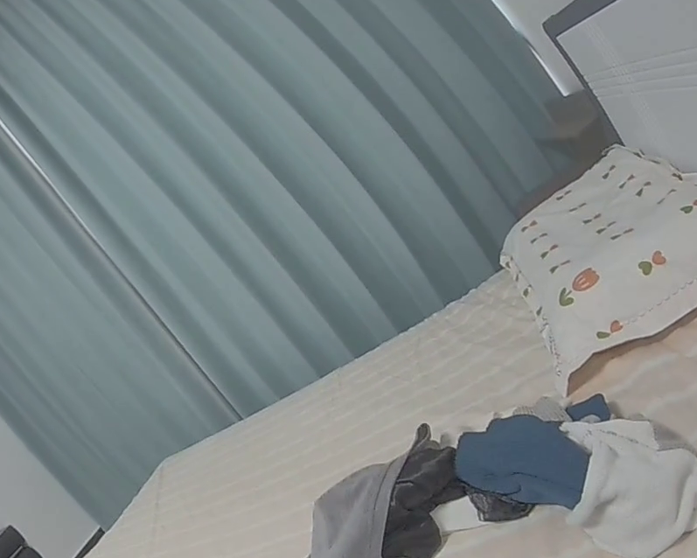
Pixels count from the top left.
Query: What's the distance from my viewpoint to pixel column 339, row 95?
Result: Approximately 153.8 cm
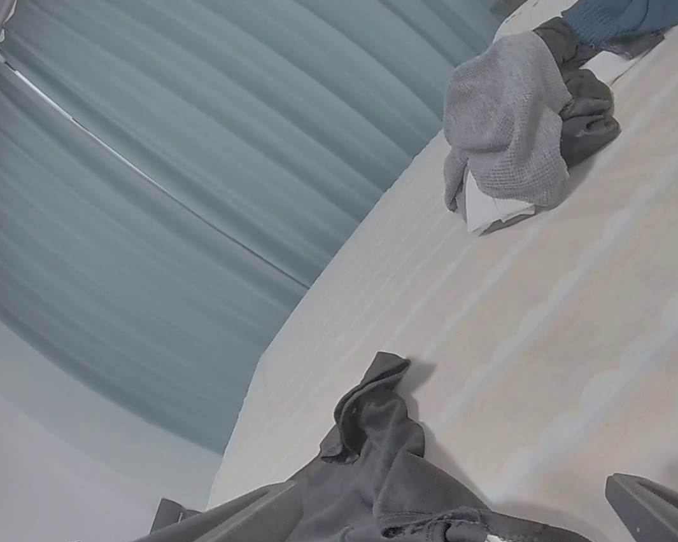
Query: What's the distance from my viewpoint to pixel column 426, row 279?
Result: Approximately 37.7 cm
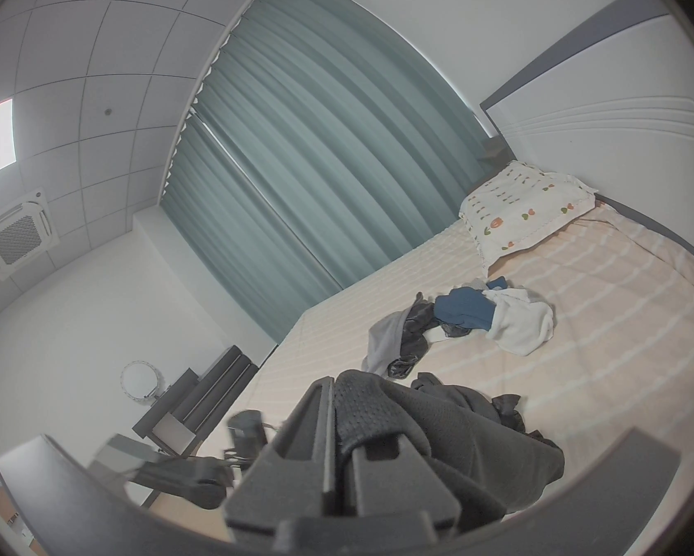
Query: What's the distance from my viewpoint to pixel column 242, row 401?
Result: Approximately 112.1 cm
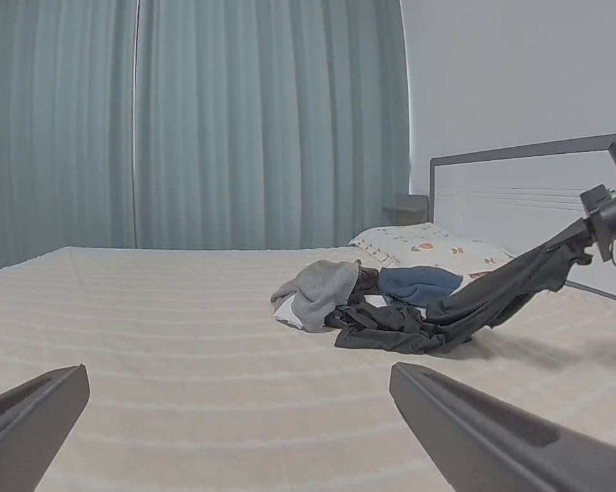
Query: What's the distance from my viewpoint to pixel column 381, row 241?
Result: Approximately 146.6 cm
